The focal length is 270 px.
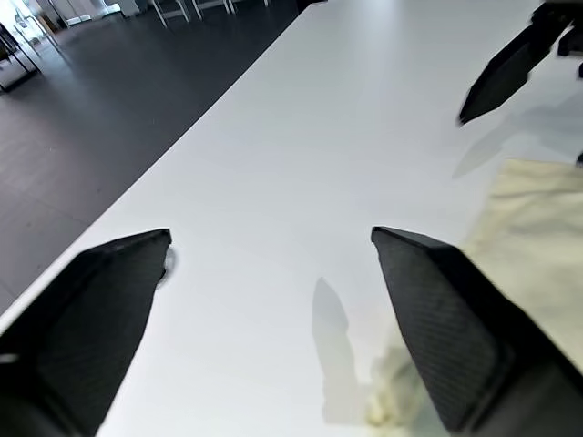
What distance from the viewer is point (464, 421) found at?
0.055 m

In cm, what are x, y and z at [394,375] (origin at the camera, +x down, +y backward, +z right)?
(9.0, -17.3, 6.5)

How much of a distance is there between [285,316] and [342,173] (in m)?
0.176

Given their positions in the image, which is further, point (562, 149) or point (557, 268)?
point (562, 149)

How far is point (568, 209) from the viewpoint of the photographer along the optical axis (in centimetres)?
20.7

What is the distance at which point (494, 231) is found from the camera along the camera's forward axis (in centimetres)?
21.5

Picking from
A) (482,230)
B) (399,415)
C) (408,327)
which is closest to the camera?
(408,327)

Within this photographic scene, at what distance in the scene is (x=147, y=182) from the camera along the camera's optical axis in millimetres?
412

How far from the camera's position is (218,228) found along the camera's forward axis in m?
0.311

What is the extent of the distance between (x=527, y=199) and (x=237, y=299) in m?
0.255

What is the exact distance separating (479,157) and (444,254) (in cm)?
26.5

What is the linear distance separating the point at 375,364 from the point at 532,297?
0.110 metres

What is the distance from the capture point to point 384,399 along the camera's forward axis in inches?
6.56

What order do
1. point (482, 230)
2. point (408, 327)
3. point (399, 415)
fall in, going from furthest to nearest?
point (482, 230)
point (399, 415)
point (408, 327)

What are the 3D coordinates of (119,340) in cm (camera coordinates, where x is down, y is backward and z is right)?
(2.7, -6.9, -4.3)

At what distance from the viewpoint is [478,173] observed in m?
0.258

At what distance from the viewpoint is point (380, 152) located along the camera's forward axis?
0.319 metres

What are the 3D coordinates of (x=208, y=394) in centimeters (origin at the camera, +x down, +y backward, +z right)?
(11.6, -19.7, -5.9)

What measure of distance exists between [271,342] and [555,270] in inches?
7.94

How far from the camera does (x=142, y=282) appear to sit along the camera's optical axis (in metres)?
0.081

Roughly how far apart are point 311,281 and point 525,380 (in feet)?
0.634

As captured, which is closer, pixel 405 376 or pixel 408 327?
pixel 408 327
